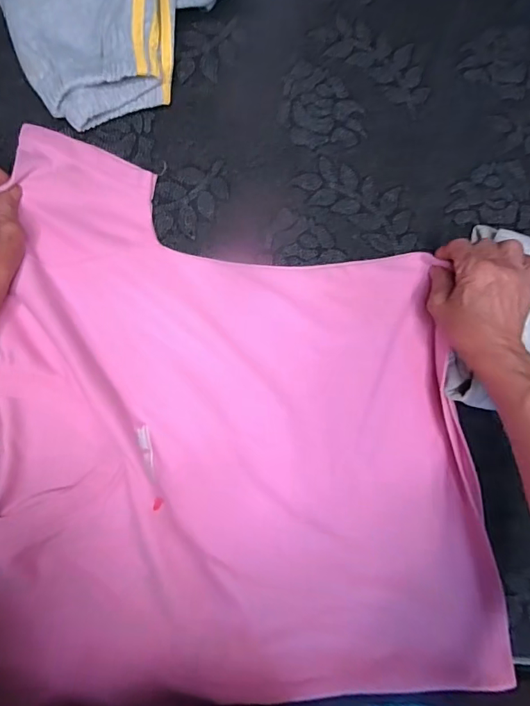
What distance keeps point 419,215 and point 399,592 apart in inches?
14.16

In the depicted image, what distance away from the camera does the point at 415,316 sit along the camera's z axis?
0.474 metres

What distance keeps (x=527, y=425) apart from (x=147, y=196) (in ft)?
1.155

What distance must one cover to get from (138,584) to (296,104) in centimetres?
46.1

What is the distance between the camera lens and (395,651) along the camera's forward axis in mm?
473

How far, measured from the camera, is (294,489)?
1.465 ft

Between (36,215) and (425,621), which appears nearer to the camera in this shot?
(36,215)

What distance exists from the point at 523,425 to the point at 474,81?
1.178ft

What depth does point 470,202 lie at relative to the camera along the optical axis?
492mm

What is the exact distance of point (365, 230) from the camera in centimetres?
46.7

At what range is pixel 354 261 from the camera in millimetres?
460

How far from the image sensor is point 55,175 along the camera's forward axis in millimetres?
382

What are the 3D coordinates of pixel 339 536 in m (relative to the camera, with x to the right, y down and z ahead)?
(0.066, 0.165, 0.461)

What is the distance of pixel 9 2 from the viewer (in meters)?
0.349

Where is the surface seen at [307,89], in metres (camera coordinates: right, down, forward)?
(0.043, -0.266, 0.445)

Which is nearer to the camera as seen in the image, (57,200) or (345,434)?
(57,200)

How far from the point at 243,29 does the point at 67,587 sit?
1.746 ft

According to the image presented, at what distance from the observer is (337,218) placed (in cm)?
45.9

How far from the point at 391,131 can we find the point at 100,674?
0.555m

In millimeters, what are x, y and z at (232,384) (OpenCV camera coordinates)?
(-32, 27, 435)
